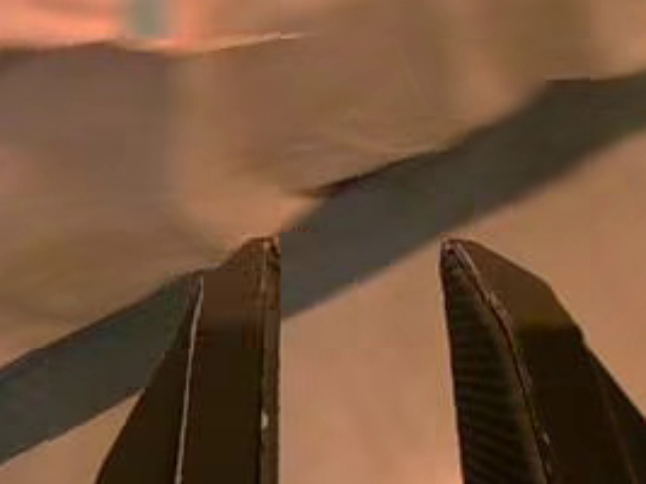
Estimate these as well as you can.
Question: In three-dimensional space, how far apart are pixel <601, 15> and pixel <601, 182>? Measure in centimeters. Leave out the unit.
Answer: 24.7

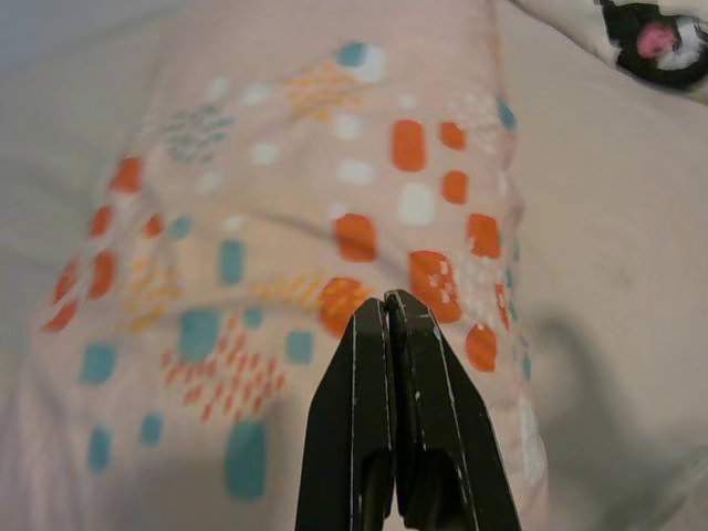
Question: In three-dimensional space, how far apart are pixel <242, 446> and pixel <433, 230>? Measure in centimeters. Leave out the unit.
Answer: 16.7

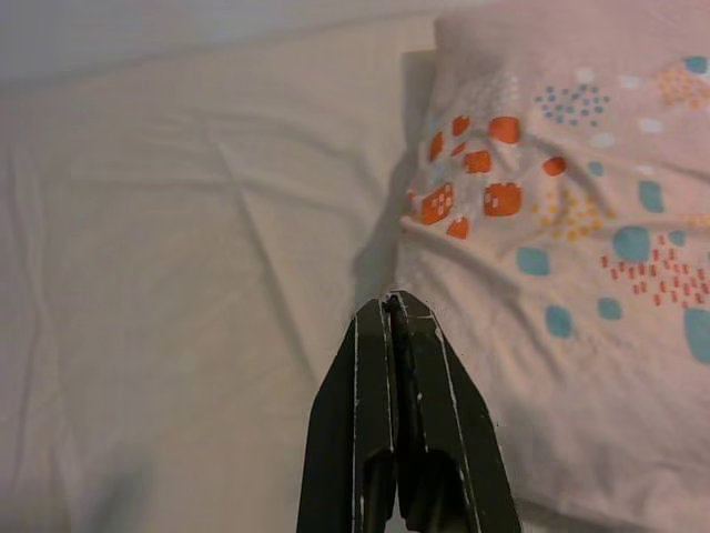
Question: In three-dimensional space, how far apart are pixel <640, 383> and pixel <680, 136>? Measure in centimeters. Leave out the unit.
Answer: 21.2

